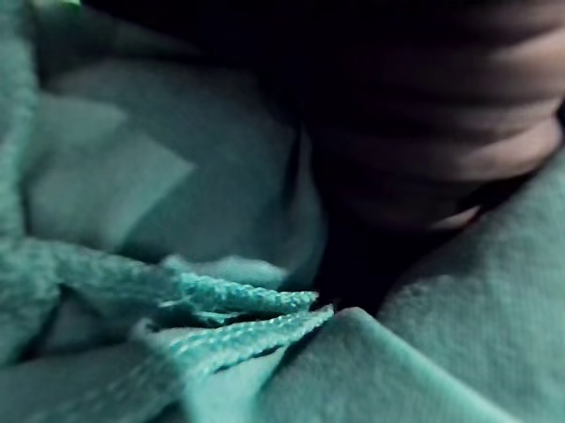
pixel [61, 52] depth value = 7.4 cm
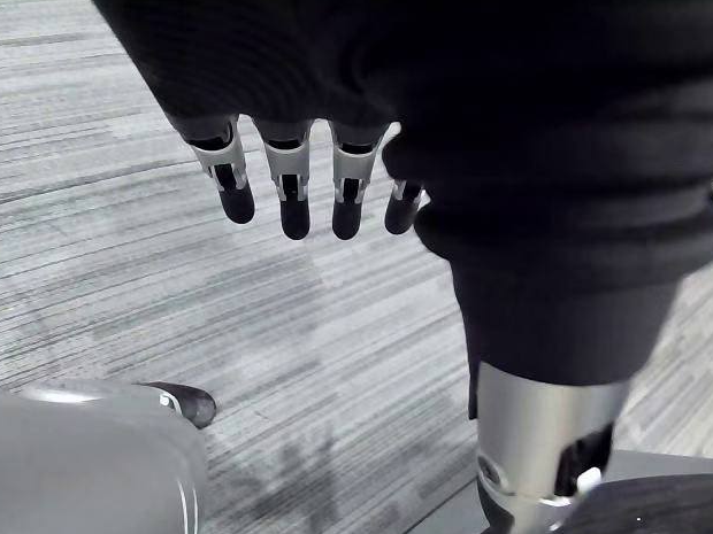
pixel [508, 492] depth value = 8.4 cm
